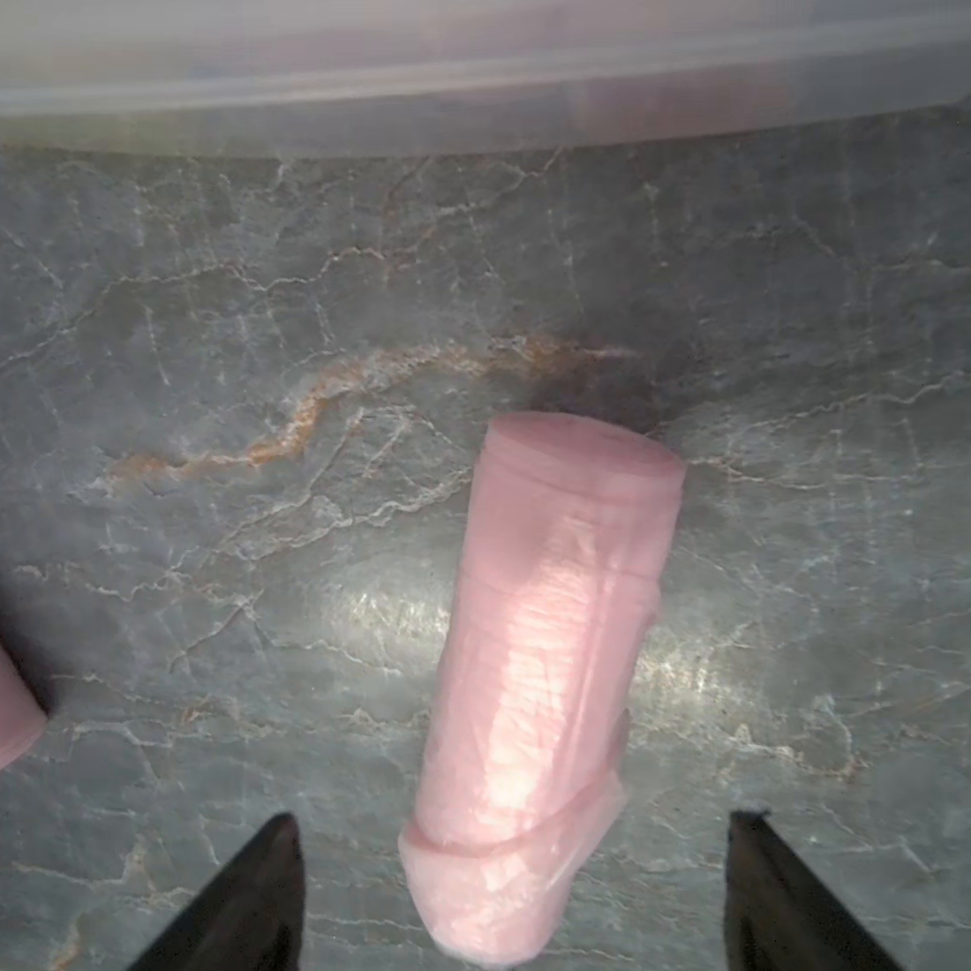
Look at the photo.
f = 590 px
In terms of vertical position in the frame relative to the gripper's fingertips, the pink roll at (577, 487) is further up.
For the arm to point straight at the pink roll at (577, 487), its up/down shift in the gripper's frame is 1.5 in up.
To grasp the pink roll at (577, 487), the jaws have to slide right.
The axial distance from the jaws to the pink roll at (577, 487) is 2.0 in.
